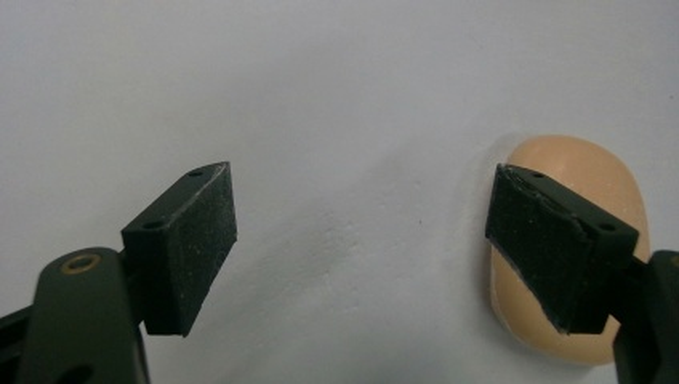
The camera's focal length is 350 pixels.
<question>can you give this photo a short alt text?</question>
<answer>an open black gripper over a pale surface, with a smooth tan rounded object under its right finger.</answer>
<question>how far away is the spot at (586, 170) from point (197, 135)
Round it.</question>
<answer>Roughly 17cm.</answer>
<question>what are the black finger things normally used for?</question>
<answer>they're gripper fingers, used for grasping and picking things up.</answer>
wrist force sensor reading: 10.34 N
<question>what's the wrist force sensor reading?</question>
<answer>10.34 N</answer>
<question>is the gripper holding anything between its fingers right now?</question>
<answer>no, nothing between them</answer>
